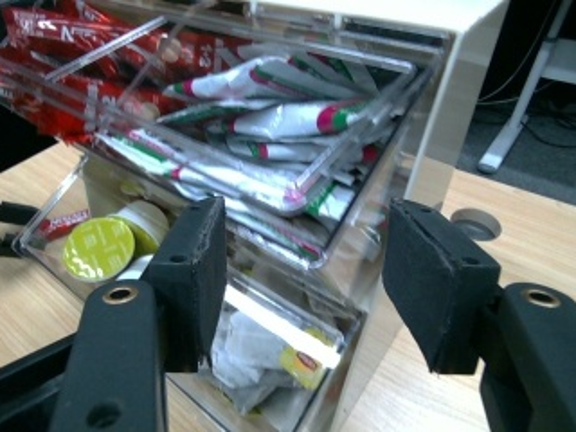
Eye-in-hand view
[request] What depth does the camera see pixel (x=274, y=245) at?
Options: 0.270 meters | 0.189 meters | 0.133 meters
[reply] 0.133 meters
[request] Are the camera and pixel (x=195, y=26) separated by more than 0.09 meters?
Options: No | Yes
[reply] Yes
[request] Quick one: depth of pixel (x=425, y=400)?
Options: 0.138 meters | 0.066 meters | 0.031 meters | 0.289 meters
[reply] 0.289 meters
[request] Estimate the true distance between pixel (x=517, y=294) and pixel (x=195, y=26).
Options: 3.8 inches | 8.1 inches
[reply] 8.1 inches
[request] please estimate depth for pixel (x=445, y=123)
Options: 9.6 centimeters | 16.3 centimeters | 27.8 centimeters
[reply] 16.3 centimeters
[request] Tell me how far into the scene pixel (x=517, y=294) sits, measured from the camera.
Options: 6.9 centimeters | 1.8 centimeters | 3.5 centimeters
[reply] 6.9 centimeters
